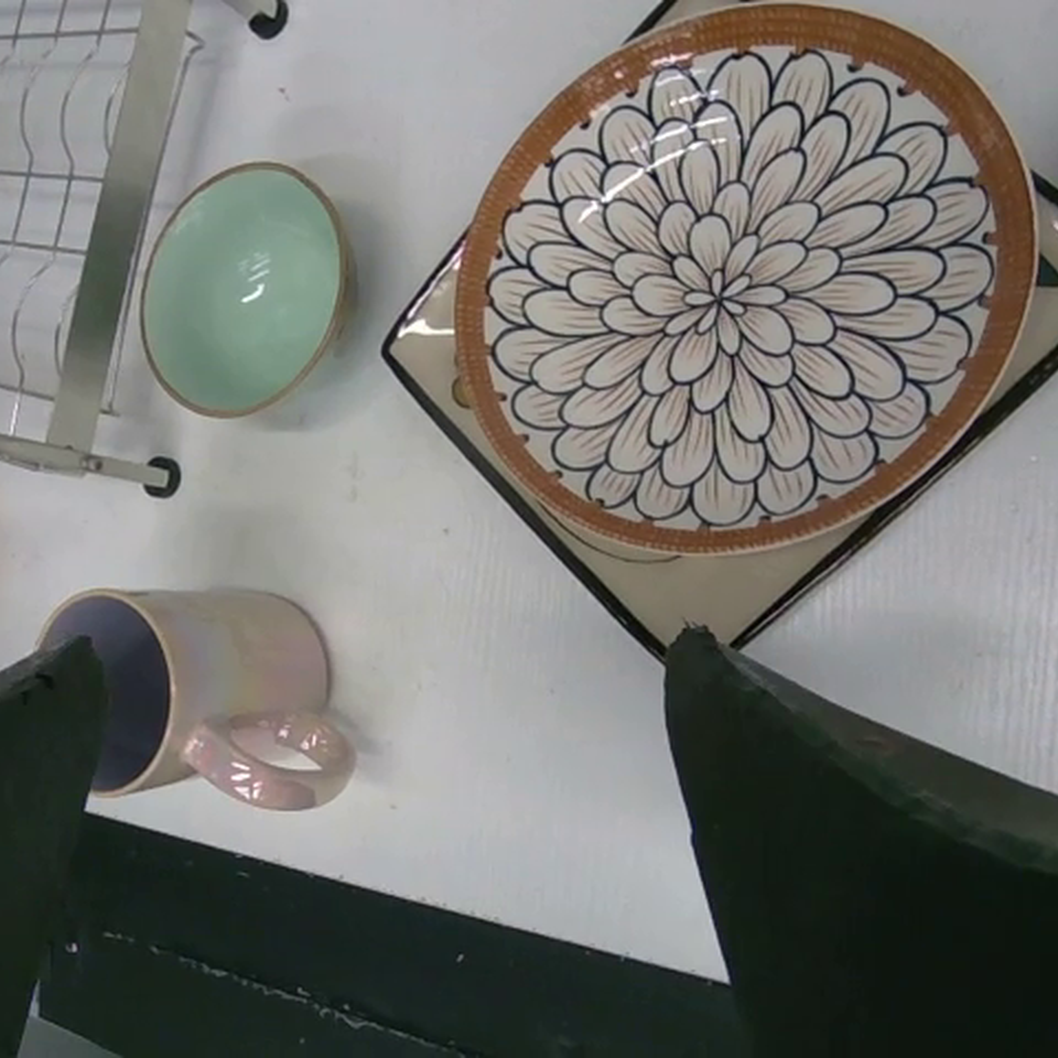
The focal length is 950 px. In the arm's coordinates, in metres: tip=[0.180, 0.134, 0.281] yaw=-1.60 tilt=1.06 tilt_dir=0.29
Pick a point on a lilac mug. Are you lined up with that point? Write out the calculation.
Lilac mug: pixel (214, 662)
Going straight down, the gripper lands at: (722, 638)
Gap right in the picture: about -0.186 m
Gap up in the picture: about -0.009 m
Picture right, in the arm's axes = (cos(yaw), sin(yaw)) = (cos(-1.60), sin(-1.60)) = (-0.029, -1.000)
Picture up, in the arm's axes = (-sin(yaw), cos(yaw)) = (1.000, -0.029)
Move = gap right * picture right + gap up * picture up = -0.186 * (-0.029, -1.000) + (-0.009) * (1.000, -0.029) = (-0.004, 0.186) m
Goal = tip + move = (0.180, 0.134) + (-0.004, 0.186) = (0.176, 0.320) m
Distance to move = sqrt((-0.004)^2 + 0.186^2) = 0.186 m
Lined up (within 0.02 m)? 0.186 >= 0.02, so no
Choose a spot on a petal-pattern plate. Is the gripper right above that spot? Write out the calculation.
Petal-pattern plate: pixel (748, 270)
Going straight down, the gripper lands at: (722, 638)
Gap right in the picture: about 0.020 m
Gap up in the picture: about 0.144 m
Picture right, in the arm's axes = (cos(yaw), sin(yaw)) = (cos(-1.60), sin(-1.60)) = (-0.029, -1.000)
Picture up, in the arm's axes = (-sin(yaw), cos(yaw)) = (1.000, -0.029)
Move = gap right * picture right + gap up * picture up = 0.020 * (-0.029, -1.000) + 0.144 * (1.000, -0.029) = (0.143, -0.024) m
Goal = tip + move = (0.180, 0.134) + (0.143, -0.024) = (0.323, 0.110) m
Distance to move = sqrt(0.143^2 + (-0.024)^2) = 0.145 m
Lined up (within 0.02 m)? 0.145 >= 0.02, so no
